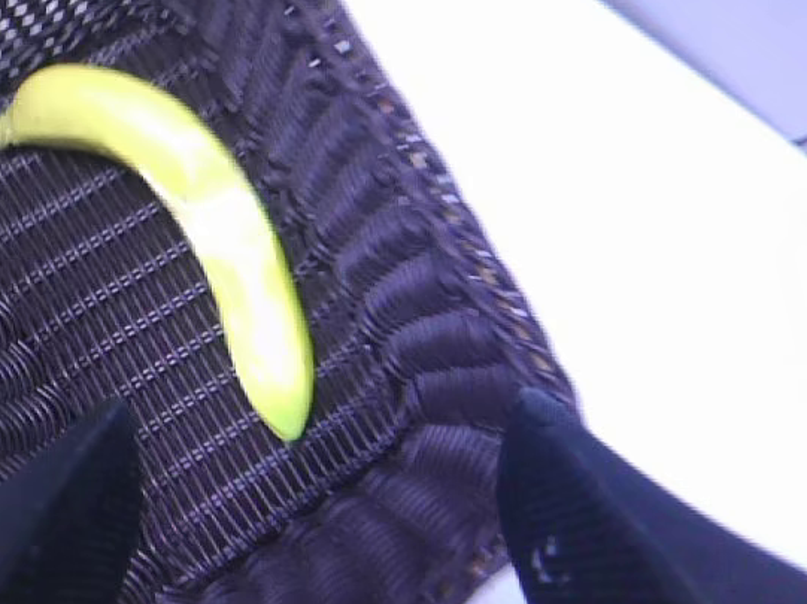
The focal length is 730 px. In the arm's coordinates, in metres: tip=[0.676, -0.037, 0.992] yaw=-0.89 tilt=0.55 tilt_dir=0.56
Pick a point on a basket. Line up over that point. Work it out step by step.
Basket: at (434, 270)
Going straight down, the gripper lands at: (284, 419)
Offset right in the picture ≈ 0.055 m
Offset up in the picture ≈ 0.056 m
Picture right, in the arm's axes = (cos(yaw), sin(yaw)) = (cos(-0.89), sin(-0.89)) = (0.629, -0.777)
Picture up, in the arm's axes = (-sin(yaw), cos(yaw)) = (0.777, 0.629)
Move = offset right * picture right + offset up * picture up = 0.055 * (0.629, -0.777) + 0.056 * (0.777, 0.629) = (0.078, -0.008) m
Goal = tip + move = (0.676, -0.037) + (0.078, -0.008) = (0.754, -0.045) m
Distance to move = sqrt(0.078^2 + (-0.008)^2) = 0.078 m
Lined up to begin with (within 0.02 m)? 0.078 >= 0.02, so no
